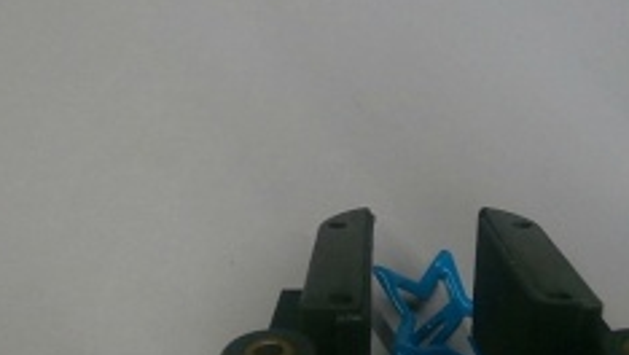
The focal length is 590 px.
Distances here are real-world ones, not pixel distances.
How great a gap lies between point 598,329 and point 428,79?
0.09 meters

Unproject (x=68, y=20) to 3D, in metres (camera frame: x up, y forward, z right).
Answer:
(0.040, 0.157, -0.062)

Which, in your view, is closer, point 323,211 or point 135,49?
point 323,211

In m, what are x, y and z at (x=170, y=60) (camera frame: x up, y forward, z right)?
(0.028, 0.149, -0.035)

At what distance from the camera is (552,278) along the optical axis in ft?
0.23

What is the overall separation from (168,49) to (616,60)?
0.368 feet

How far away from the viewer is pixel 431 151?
0.433 feet

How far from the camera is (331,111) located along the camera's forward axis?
0.455 feet

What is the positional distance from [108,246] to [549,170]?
0.10 metres

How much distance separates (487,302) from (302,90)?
0.254ft

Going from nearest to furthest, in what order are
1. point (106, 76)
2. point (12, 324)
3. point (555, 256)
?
1. point (555, 256)
2. point (12, 324)
3. point (106, 76)

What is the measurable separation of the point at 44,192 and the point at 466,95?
98 mm

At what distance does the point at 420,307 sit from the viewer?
113 mm

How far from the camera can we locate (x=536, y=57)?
14.5 cm

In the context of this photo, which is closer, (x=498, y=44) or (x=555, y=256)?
(x=555, y=256)

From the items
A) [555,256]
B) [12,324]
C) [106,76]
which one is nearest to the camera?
[555,256]

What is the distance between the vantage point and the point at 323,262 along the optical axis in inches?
3.11

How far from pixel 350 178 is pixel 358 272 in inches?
2.15

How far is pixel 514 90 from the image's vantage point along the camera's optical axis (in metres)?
0.14

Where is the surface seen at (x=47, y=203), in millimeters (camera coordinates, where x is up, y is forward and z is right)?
(-6, 130, -57)

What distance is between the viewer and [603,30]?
0.15m

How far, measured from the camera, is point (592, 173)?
12.7cm

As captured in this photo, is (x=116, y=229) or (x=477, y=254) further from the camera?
(x=116, y=229)
